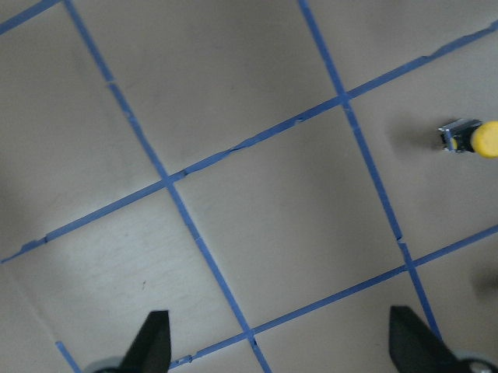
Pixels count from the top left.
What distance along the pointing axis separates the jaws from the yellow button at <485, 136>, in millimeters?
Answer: 226 mm.
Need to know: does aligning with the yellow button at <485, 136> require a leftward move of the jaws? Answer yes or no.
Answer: No.
